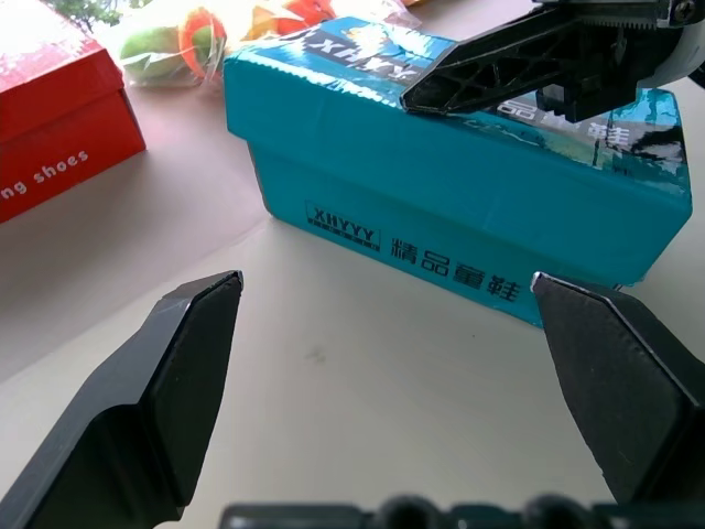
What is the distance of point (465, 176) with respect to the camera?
0.588 ft

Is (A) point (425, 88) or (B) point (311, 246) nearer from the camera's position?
(A) point (425, 88)

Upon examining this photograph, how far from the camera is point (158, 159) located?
31.0 cm

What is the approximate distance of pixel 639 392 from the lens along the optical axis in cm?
6.6

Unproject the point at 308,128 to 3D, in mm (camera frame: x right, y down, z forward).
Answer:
(-21, -63, 199)

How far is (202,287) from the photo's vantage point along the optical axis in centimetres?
8.8

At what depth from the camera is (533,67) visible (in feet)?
0.518

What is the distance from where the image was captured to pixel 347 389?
0.668 ft

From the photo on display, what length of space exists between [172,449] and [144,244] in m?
0.223

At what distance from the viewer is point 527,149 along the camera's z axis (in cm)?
16.4

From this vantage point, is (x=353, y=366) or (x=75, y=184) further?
(x=75, y=184)

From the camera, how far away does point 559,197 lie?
6.63 inches

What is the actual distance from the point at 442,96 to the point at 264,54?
0.287 feet

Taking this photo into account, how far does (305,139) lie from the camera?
0.204m

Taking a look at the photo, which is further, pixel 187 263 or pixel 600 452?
pixel 187 263

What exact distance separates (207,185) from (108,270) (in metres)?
0.083

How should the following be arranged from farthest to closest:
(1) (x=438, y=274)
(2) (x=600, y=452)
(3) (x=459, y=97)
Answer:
(1) (x=438, y=274)
(3) (x=459, y=97)
(2) (x=600, y=452)

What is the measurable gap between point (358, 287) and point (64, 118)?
20.8 centimetres

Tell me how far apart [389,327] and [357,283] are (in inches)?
1.26

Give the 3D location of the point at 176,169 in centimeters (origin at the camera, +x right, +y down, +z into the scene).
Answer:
(-12.4, -6.7, 30.2)

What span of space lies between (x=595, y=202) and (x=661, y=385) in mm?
119

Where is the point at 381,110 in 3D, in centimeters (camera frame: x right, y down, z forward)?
(1.1, -6.3, 17.9)

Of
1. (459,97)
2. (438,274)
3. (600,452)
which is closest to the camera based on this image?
(600,452)
